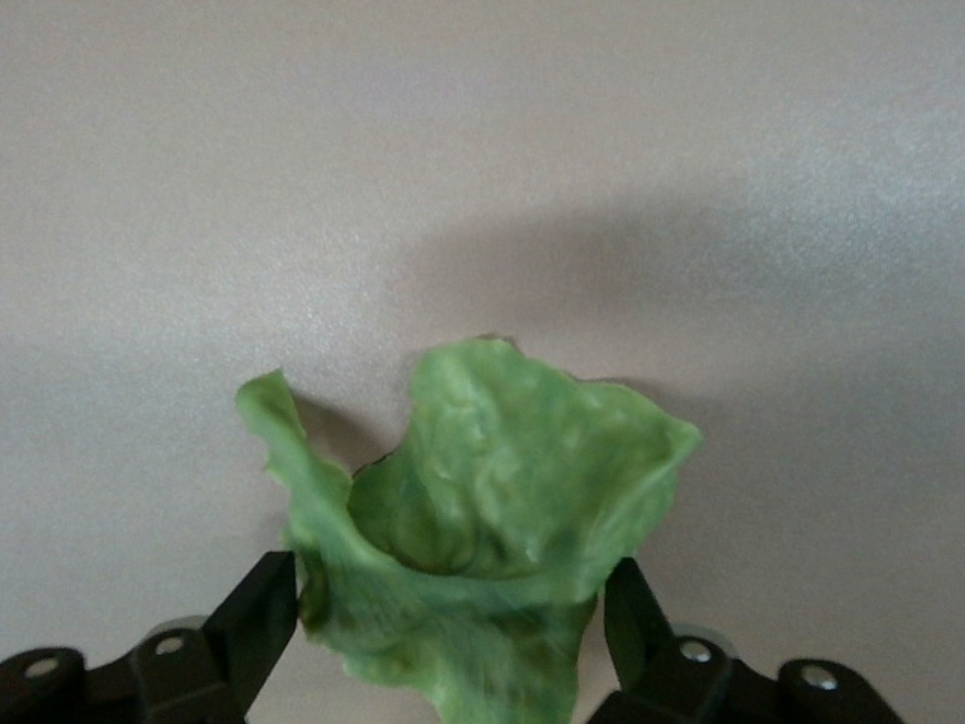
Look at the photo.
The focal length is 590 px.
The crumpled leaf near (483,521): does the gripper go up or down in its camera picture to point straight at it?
up

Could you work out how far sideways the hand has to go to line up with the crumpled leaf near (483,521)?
right by 9 mm

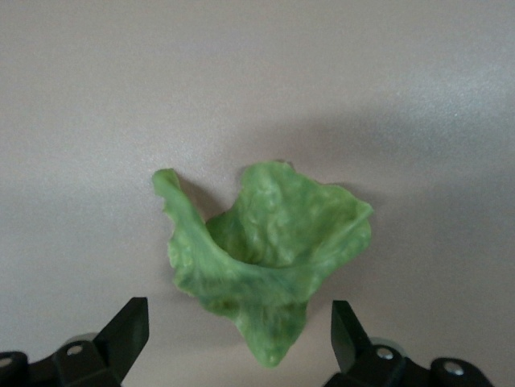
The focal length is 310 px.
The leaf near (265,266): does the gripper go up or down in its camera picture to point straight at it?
up

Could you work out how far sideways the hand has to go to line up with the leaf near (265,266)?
right by 13 mm

